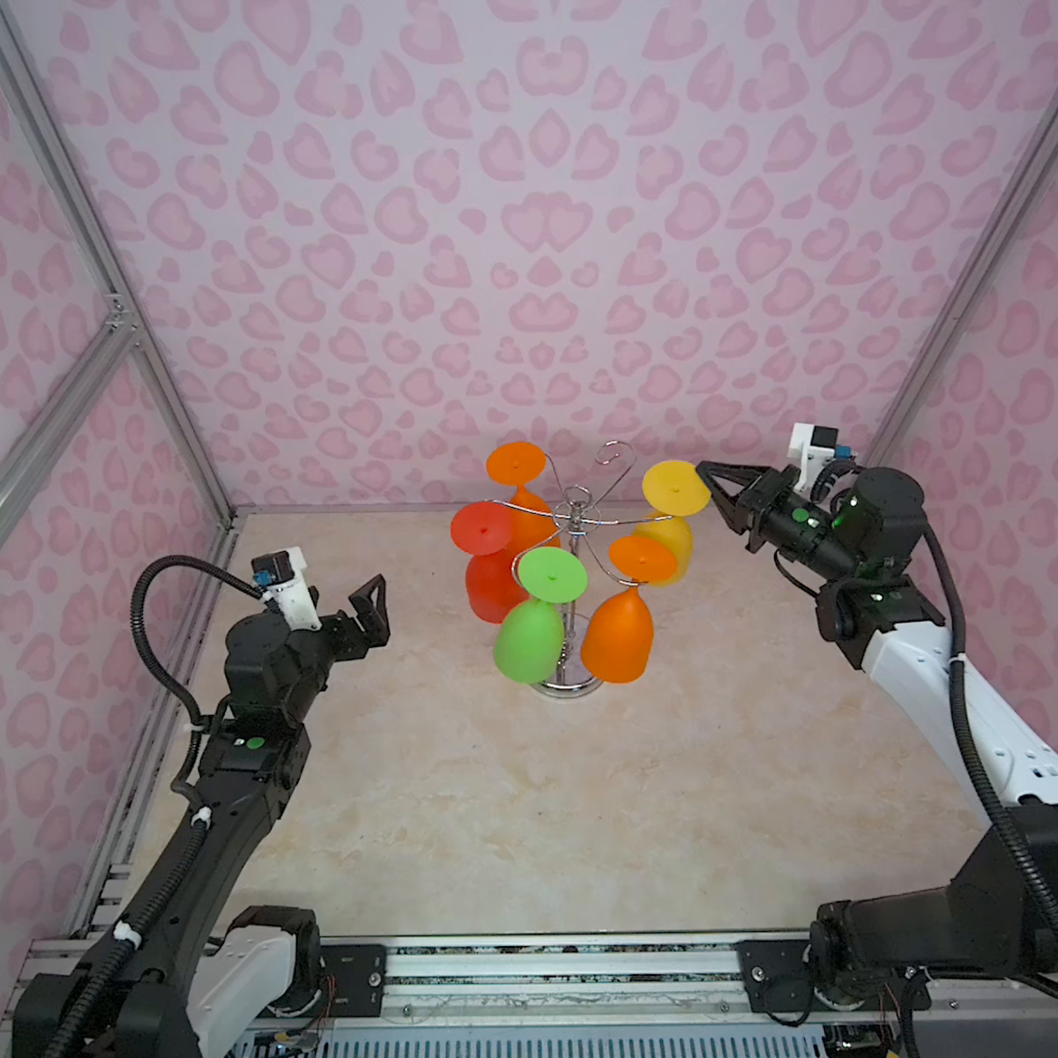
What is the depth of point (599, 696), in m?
0.988
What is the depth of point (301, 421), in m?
1.122
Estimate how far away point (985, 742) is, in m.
0.471
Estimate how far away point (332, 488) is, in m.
1.234
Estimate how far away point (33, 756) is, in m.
0.792
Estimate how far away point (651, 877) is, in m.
0.822
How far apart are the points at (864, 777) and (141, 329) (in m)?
1.203
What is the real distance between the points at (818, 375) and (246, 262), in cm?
88.2
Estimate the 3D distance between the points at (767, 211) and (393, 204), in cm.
49.4
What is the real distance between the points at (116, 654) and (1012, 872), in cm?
103.4
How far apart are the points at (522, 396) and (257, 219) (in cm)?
45.2
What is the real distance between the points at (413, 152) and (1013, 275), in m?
0.800
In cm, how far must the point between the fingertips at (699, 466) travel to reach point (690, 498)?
4.1
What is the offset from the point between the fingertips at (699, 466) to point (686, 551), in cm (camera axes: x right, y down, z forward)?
0.9, 9.4, 8.6
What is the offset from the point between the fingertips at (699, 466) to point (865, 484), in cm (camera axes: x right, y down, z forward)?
10.3, 3.8, -15.4
